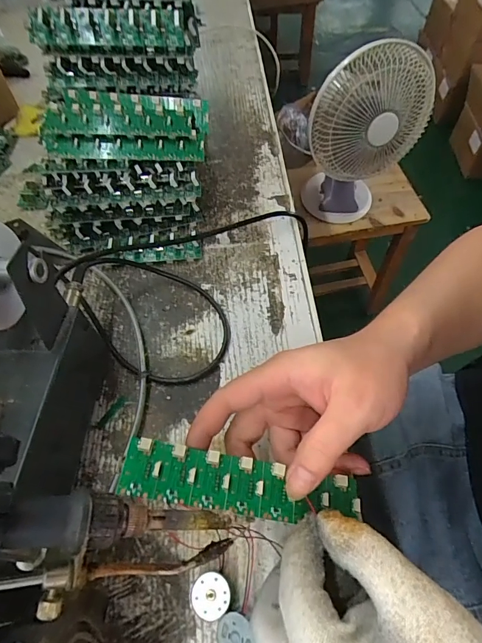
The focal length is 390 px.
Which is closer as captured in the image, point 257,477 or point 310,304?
point 257,477

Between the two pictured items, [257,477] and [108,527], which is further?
[257,477]

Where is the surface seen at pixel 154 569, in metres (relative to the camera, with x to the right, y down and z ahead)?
(-0.036, 0.104, 0.163)

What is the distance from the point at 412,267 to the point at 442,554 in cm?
124.6

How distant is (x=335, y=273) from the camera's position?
1.105 meters

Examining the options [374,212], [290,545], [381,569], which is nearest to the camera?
[381,569]

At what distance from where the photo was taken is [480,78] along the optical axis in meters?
1.274

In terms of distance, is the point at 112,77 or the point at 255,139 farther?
the point at 255,139

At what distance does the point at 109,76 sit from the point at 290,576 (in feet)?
1.396

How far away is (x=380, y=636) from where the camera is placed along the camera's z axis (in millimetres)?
160

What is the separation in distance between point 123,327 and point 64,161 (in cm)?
17.0

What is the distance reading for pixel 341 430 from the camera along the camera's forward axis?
20.8 centimetres

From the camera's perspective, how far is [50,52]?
0.359m

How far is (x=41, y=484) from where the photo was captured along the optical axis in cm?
27.1

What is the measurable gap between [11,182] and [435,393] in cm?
52.1

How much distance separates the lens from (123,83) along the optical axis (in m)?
0.375

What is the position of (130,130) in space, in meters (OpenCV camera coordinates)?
(-0.104, -0.180, 0.367)

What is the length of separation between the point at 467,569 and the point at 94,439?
310mm

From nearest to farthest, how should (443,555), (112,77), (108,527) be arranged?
(108,527) < (443,555) < (112,77)

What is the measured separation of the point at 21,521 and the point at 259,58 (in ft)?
2.067

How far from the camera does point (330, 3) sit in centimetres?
183.7

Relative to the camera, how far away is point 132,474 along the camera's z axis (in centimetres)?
21.3

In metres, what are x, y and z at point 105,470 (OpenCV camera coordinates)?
(-0.098, 0.108, 0.279)
